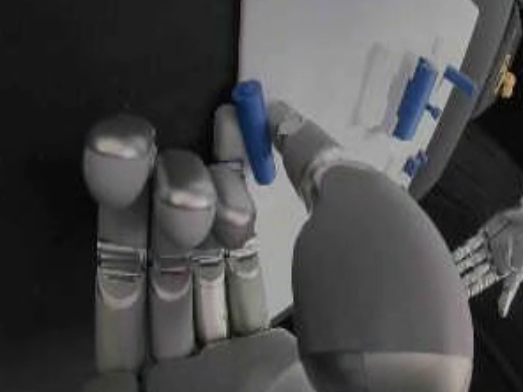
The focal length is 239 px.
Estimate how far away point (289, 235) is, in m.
0.227
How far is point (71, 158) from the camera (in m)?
0.092
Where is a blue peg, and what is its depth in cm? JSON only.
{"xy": [255, 131], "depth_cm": 12.7}
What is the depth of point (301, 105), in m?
0.151
